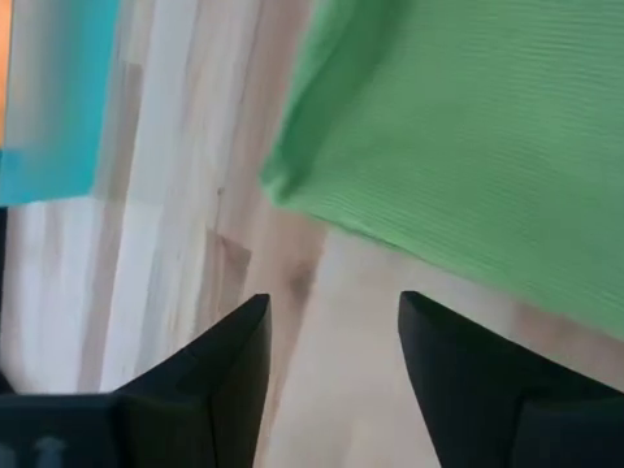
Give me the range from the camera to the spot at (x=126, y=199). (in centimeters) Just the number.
30.5
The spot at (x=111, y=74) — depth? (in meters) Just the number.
0.310
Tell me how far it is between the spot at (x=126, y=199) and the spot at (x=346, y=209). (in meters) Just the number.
0.188
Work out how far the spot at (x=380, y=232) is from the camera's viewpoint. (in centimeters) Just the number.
18.7
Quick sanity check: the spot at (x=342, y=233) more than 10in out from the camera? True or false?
false
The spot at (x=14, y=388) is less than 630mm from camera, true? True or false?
true
